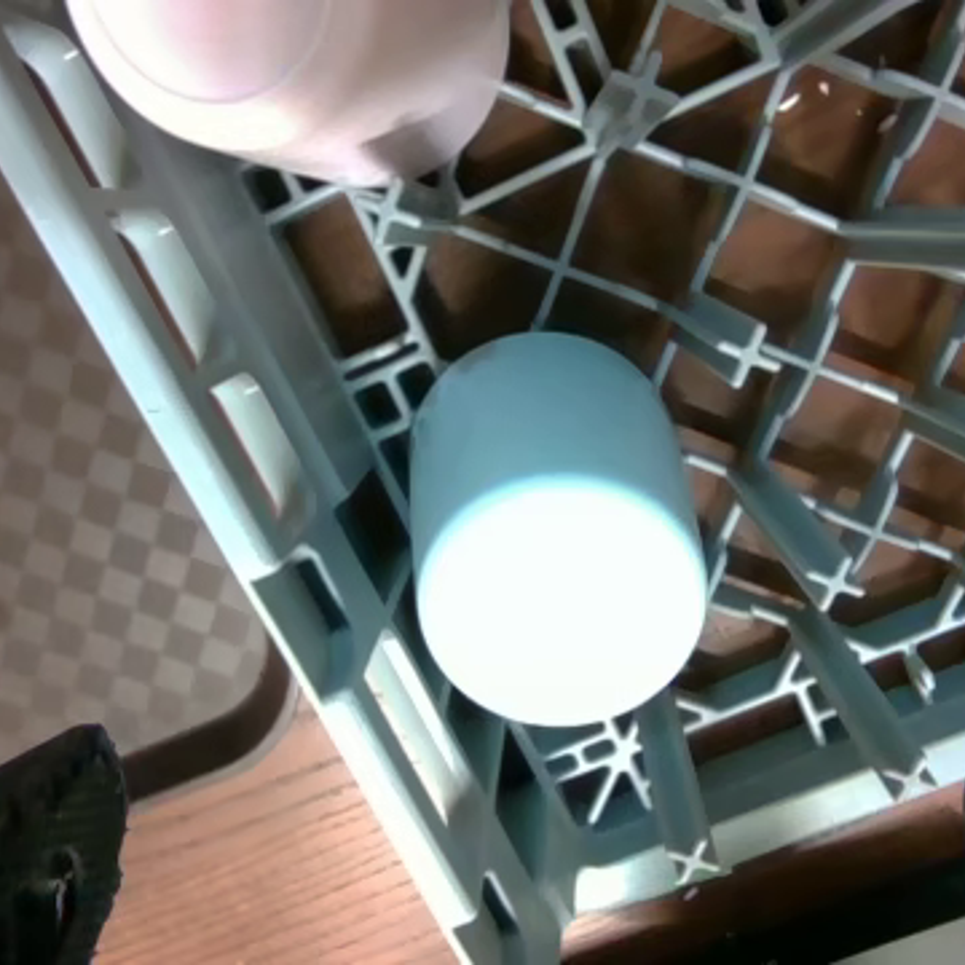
The light blue cup @ column 561, row 564 lies at roughly 16.7 cm from the camera.
For the fingers to line up with the light blue cup @ column 561, row 564, the hand should shift 0.6 cm right.
